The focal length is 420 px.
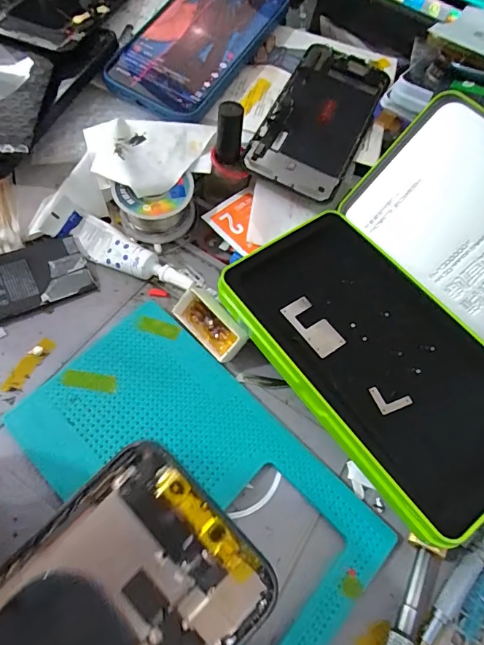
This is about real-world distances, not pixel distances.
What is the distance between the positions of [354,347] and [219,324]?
8.4 centimetres

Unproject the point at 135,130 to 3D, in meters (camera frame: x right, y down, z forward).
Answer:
(-0.075, -0.135, 0.296)

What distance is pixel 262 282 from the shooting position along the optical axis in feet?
0.861

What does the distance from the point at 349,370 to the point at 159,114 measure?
0.737 feet

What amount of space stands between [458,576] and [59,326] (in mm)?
264

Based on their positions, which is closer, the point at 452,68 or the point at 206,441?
the point at 206,441

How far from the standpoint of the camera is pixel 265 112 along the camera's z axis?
32.2 cm

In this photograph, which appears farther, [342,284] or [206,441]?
[342,284]

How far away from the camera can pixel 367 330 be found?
0.839 ft

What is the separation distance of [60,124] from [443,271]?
10.99 inches

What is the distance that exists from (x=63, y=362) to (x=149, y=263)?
0.083 meters

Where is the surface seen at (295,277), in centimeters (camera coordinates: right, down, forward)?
(3.4, -2.9, 26.9)

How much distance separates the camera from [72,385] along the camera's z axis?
24.5 cm

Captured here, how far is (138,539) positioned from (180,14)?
0.372 metres

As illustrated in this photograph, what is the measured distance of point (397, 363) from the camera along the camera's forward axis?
0.246 meters

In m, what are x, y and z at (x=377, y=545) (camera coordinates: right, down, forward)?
(0.071, 0.117, 0.220)

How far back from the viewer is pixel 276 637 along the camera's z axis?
0.653 ft

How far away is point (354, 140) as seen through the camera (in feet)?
1.042

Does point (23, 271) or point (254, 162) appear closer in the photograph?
point (23, 271)

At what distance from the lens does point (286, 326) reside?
253 mm

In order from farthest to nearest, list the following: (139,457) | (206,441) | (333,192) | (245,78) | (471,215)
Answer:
(245,78) → (333,192) → (471,215) → (206,441) → (139,457)

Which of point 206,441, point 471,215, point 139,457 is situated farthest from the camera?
point 471,215

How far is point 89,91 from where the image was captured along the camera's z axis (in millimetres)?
308
